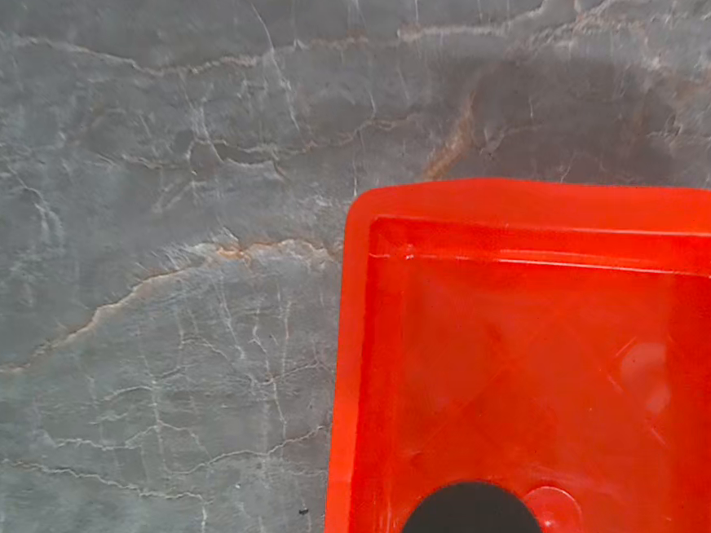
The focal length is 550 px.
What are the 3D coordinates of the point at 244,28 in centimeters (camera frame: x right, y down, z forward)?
(-4.1, -8.9, 23.9)

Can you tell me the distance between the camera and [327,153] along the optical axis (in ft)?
0.734

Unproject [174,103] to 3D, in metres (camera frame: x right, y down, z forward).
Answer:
(-0.068, -0.060, 0.243)

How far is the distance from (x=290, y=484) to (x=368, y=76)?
0.491 ft

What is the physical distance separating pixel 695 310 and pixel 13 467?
10.38 inches

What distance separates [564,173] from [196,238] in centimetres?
14.5

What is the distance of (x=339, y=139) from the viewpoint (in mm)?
223

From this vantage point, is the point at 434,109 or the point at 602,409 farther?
the point at 434,109

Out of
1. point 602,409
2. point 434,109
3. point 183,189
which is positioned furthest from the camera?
point 183,189

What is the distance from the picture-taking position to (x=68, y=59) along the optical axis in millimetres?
257

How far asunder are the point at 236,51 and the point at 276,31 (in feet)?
0.058

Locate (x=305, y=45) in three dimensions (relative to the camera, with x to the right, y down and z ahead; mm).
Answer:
(-17, -82, 232)

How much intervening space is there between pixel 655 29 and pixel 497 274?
0.358 ft

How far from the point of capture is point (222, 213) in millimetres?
232

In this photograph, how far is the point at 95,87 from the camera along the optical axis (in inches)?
9.95

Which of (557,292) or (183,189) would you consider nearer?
(557,292)

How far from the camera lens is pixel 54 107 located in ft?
0.841

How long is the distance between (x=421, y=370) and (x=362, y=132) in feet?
0.294

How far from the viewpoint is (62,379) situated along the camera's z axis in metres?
0.241

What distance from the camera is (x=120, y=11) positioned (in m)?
0.254

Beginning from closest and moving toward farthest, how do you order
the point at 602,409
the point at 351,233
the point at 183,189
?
1. the point at 351,233
2. the point at 602,409
3. the point at 183,189

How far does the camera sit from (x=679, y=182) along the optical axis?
0.187 metres

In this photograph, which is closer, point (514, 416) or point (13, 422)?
point (514, 416)
